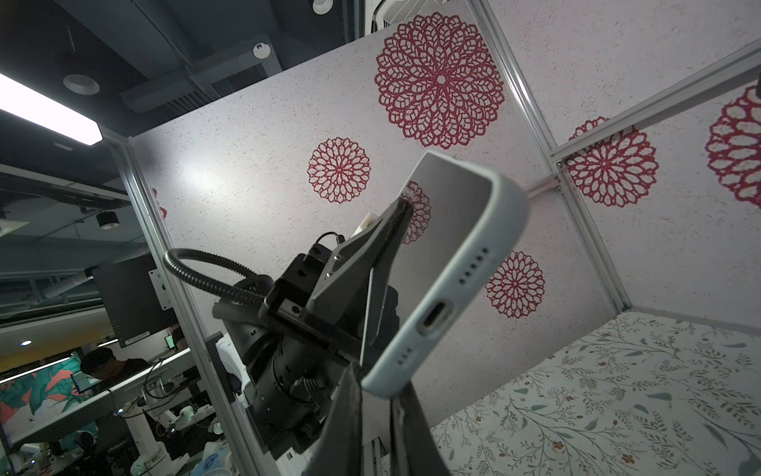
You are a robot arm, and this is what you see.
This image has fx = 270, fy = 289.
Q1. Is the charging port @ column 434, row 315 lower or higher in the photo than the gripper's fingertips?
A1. Higher.

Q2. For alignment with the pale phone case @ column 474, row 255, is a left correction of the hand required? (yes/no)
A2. No.

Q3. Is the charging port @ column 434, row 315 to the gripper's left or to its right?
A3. Right.

